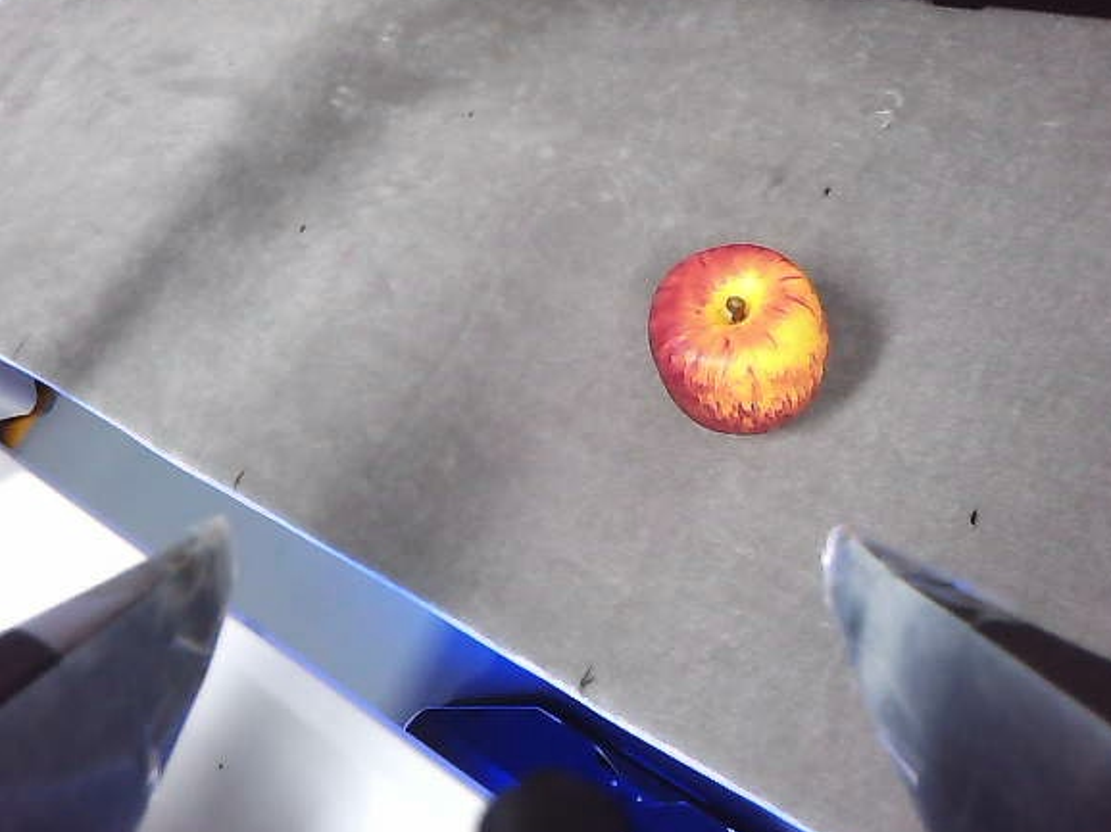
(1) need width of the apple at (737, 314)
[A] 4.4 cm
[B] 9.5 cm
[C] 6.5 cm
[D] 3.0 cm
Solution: [C] 6.5 cm
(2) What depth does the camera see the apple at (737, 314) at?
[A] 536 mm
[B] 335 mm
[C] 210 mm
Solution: [B] 335 mm
